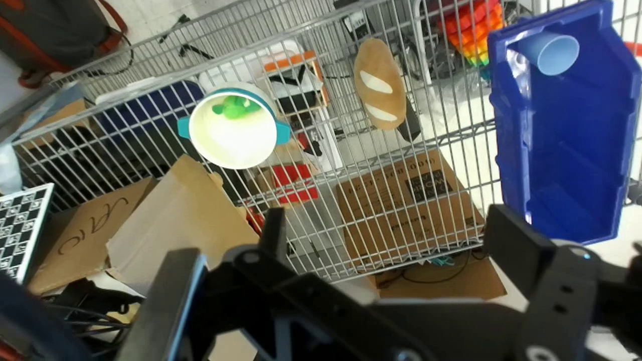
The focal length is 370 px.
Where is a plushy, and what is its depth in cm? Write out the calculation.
Pixel: (377, 78)
Edges: (357, 92), (401, 77)
Apparent size = √((401 - 357)² + (92 - 77)²) = 46 px
Actual size ≈ 6.7 cm
Depth = focal length · actual size / apparent size = 370 · 6.7 / 46 = 53.9 cm
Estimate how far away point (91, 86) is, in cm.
126.3
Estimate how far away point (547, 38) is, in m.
0.48
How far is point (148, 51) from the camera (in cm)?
120.5
